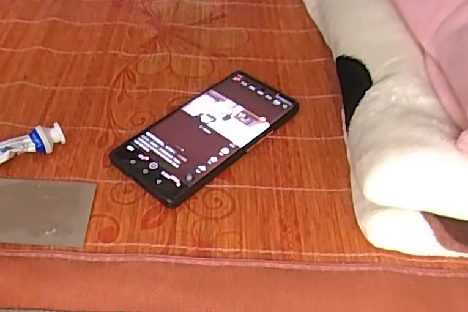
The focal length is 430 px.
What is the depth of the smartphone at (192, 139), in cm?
37.4
